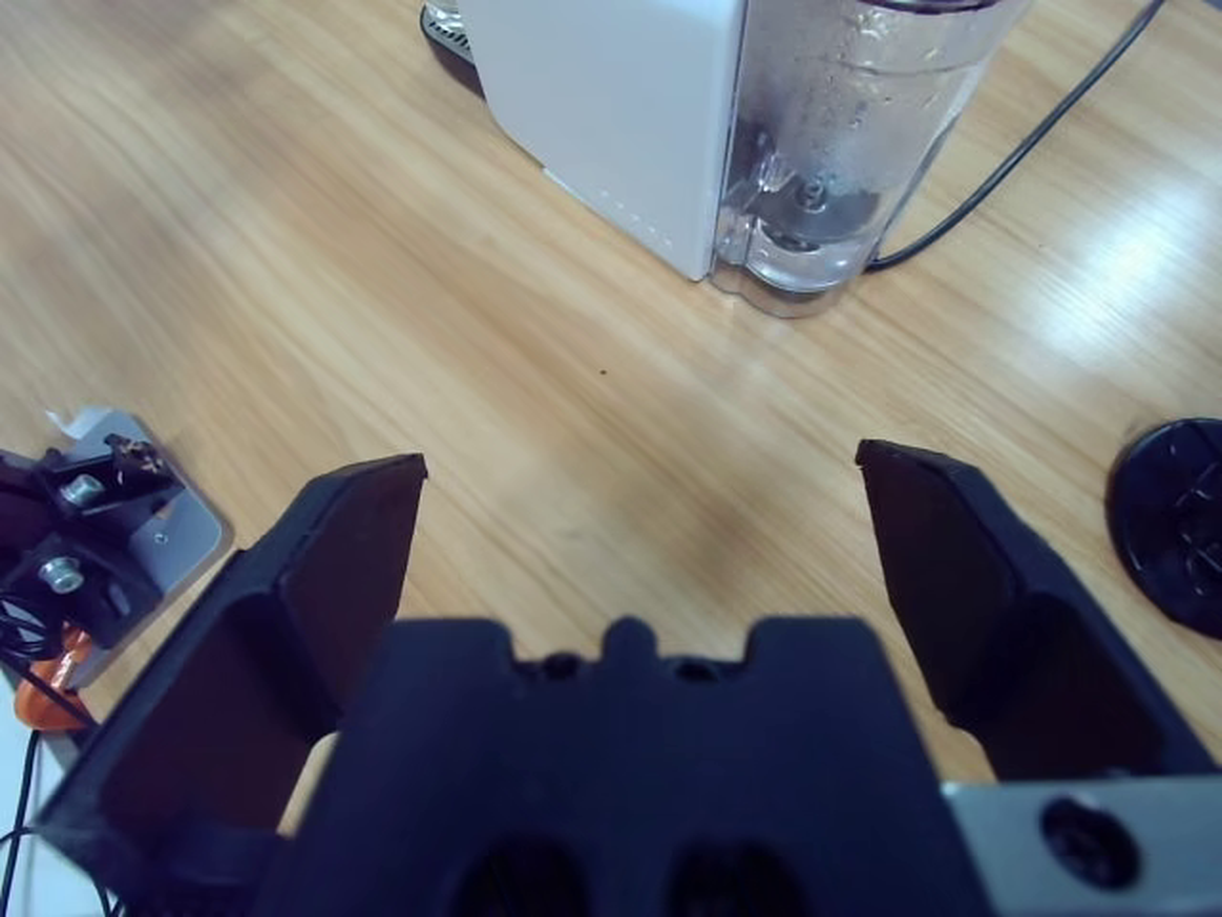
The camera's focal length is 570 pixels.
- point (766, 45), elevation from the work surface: 0.139 meters
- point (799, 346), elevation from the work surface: 0.000 meters
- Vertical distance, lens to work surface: 0.280 meters
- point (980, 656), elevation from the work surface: 0.195 meters
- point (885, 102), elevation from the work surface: 0.130 meters
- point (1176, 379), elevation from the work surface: 0.000 meters
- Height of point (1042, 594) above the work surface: 0.206 meters
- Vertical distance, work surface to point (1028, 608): 0.204 meters
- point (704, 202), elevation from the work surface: 0.062 meters
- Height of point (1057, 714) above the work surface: 0.202 meters
